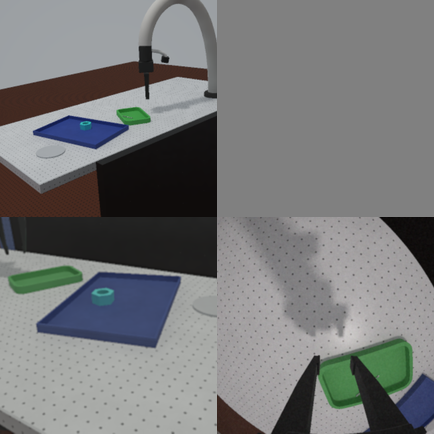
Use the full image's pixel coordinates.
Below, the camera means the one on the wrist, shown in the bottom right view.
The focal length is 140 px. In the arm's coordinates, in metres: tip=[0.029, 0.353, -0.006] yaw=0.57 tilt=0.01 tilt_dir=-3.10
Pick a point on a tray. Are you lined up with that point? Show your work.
Tray: pixel (380, 365)
Where the gripper would land: (333, 342)
Error right in the picture: about 0.084 m
Error up in the picture: about -0.041 m
Picture right, in the arm's axes = (cos(yaw), sin(yaw)) = (cos(0.57), sin(0.57)) = (0.842, 0.540)
Picture up, in the arm's axes = (-sin(yaw), cos(yaw)) = (-0.540, 0.842)
Move = error right * picture right + error up * picture up = 0.084 * (0.842, 0.540) + (-0.041) * (-0.540, 0.842) = (0.093, 0.011) m
Target = tip + move = (0.029, 0.353) + (0.093, 0.011) = (0.122, 0.364) m
Length of the move = sqrt(0.093^2 + 0.011^2) = 0.094 m
Lined up (within 0.02 m)? 0.094 >= 0.02, so no
